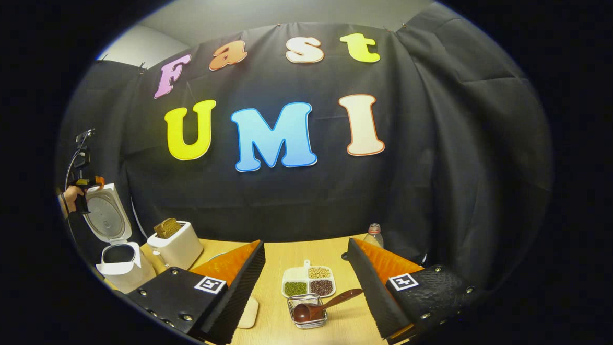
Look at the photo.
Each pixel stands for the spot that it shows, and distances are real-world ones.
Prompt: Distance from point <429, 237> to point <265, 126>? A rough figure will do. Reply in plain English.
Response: Somewhere around 96 cm.

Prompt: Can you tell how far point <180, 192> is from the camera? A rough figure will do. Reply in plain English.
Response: Roughly 67 cm from the viewpoint.

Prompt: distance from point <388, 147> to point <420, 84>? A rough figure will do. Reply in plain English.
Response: Estimated: 47 cm.

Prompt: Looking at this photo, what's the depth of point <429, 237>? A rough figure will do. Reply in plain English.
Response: That's 58 cm.

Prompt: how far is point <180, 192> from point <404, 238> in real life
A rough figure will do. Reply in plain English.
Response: They're about 113 cm apart.

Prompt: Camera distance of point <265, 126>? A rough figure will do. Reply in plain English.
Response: That's 67 cm.

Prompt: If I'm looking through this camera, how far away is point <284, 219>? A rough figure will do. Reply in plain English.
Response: Point <284, 219> sits about 71 cm away.

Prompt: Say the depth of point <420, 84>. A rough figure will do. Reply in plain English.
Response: Somewhere near 62 cm.

